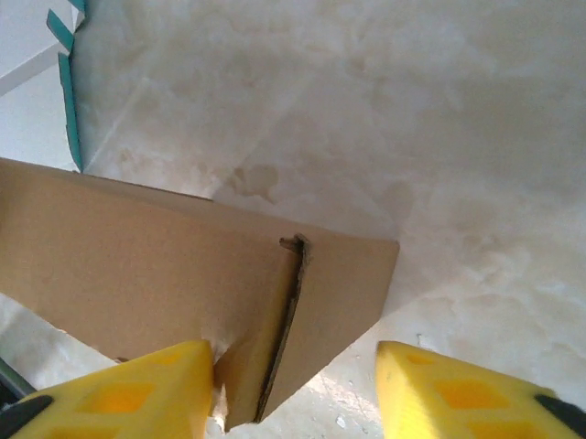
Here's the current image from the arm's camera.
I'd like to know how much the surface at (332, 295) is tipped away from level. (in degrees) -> 90
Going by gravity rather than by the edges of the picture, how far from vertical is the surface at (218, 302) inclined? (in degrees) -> 85
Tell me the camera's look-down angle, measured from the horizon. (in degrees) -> 65
